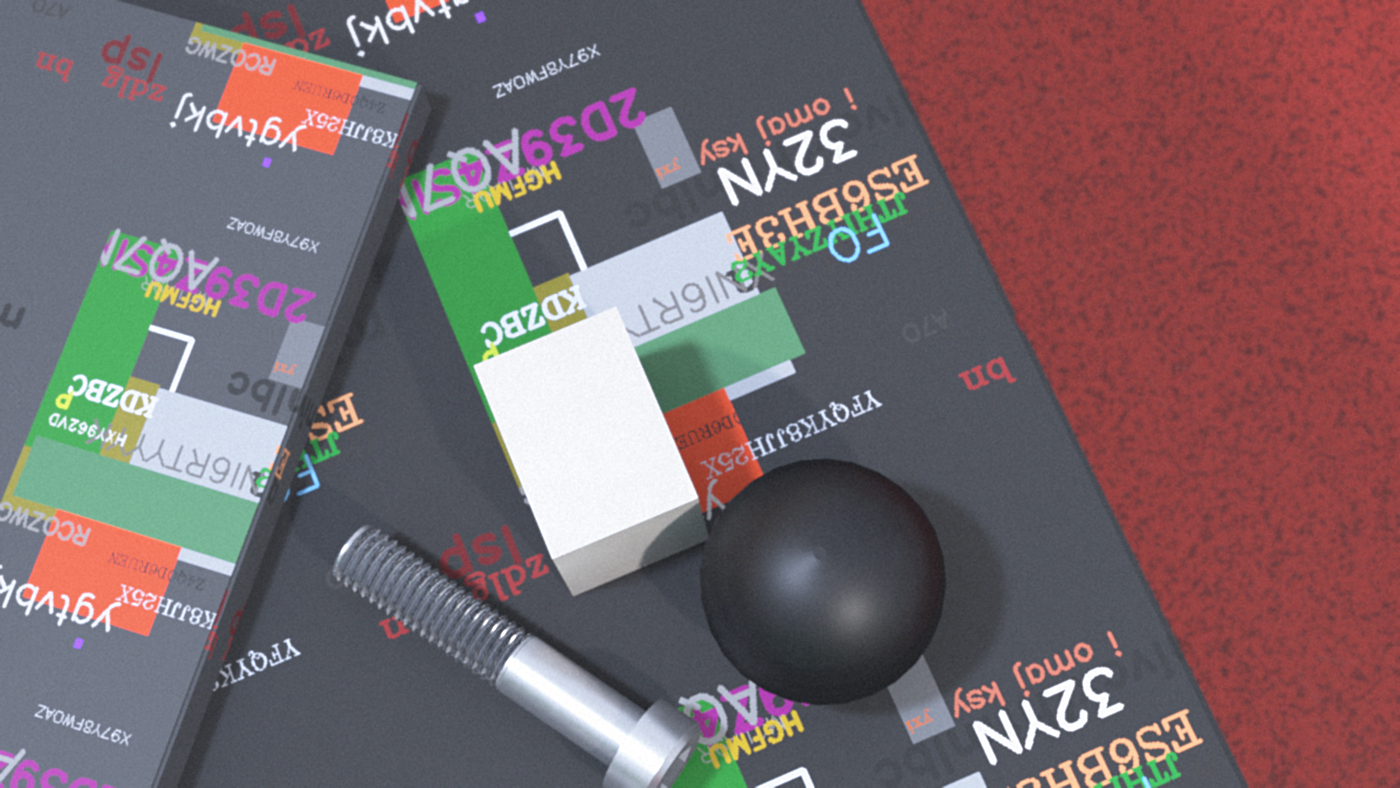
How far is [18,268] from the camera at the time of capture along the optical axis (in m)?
0.616

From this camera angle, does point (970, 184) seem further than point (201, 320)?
Yes

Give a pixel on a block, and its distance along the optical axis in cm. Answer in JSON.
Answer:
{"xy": [593, 451], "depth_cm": 56.6}

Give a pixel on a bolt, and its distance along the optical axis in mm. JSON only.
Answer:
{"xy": [521, 665], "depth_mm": 574}

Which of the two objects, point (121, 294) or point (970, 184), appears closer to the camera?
point (121, 294)

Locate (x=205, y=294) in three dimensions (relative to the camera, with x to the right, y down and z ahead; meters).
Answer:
(-0.123, -0.025, 0.611)

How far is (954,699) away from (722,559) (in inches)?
2.92

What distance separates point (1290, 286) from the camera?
1339mm

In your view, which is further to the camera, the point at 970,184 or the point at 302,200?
the point at 970,184

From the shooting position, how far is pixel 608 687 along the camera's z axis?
0.576 m

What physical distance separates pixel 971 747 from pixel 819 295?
0.391ft

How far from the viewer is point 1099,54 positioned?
54.57 inches

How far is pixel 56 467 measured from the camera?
1.970 ft

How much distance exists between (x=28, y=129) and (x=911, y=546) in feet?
0.834

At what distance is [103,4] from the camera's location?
63.6 cm

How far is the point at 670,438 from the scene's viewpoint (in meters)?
0.566

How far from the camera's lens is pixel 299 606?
602 millimetres

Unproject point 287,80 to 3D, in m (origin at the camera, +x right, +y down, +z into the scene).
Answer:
(-0.105, -0.080, 0.626)
